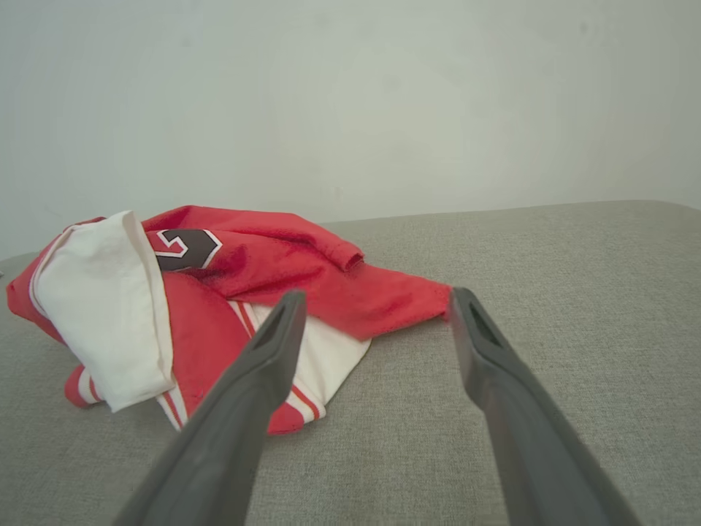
[request] Estimate how far the spot at 504,242 lies from the spot at 569,229 in the physical scene.
[reply] 8.0 centimetres
[request] Roughly how far is the spot at 84,65 from the spot at 620,97 in the actual scene?
[reply] 82.9 centimetres
[request] What is the distance between the camera and the spot at 569,229?
[reply] 36.4 centimetres
[request] Which sits further from the lens, the spot at 620,97 or the spot at 665,317?
[reply] the spot at 620,97
[request] Checking: how far is the spot at 504,242 from my camera right now?
[reply] 35.5 centimetres
[request] Which is at less depth: the spot at 418,492 or the spot at 193,191?
[reply] the spot at 418,492
[request] Estimate the camera's range to the spot at 84,65.
[reply] 61.4 centimetres
[request] What's the straight distance from the spot at 193,191 over to the spot at 418,492?
[reply] 64.6 centimetres
